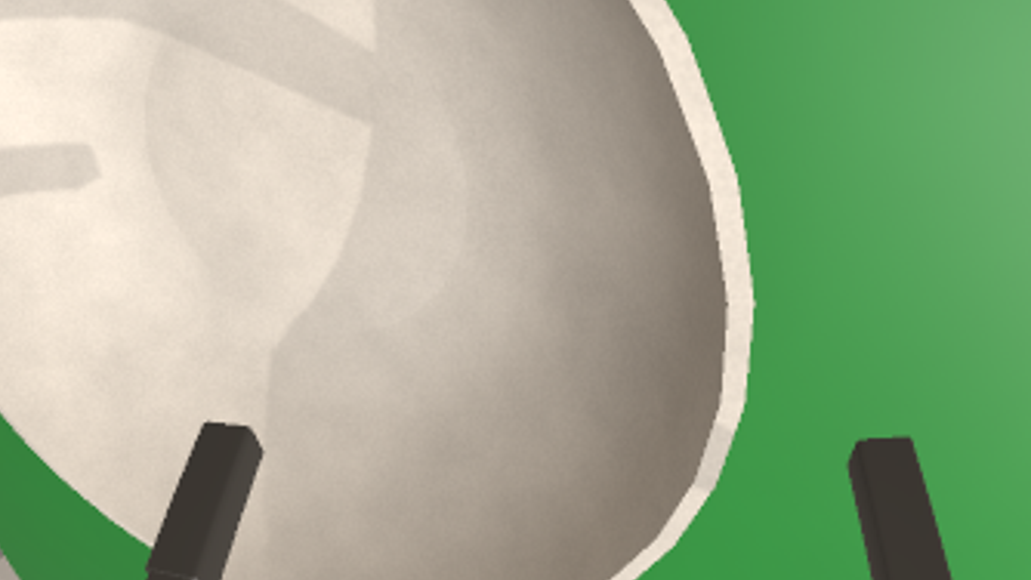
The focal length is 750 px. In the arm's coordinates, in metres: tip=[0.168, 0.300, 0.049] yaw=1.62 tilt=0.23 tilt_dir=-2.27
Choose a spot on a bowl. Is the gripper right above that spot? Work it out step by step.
Bowl: pixel (304, 149)
Going straight down, the gripper lands at: (574, 369)
Gap right in the picture ≈ -0.057 m
Gap up in the picture ≈ 0.032 m
Picture right, in the arm's axes = (cos(yaw), sin(yaw)) = (cos(1.62), sin(1.62)) = (-0.049, 0.999)
Picture up, in the arm's axes = (-sin(yaw), cos(yaw)) = (-0.999, -0.049)
Move = gap right × picture right + gap up × picture up = -0.057 × (-0.049, 0.999) + 0.032 × (-0.999, -0.049) = (-0.029, -0.059) m
New position = tip + move = (0.168, 0.300) + (-0.029, -0.059) = (0.139, 0.241) m
Length of the move = √((-0.029)² + (-0.059)²) = 0.066 m
Lined up (within 0.02 m)? 0.066 ≥ 0.02, so no
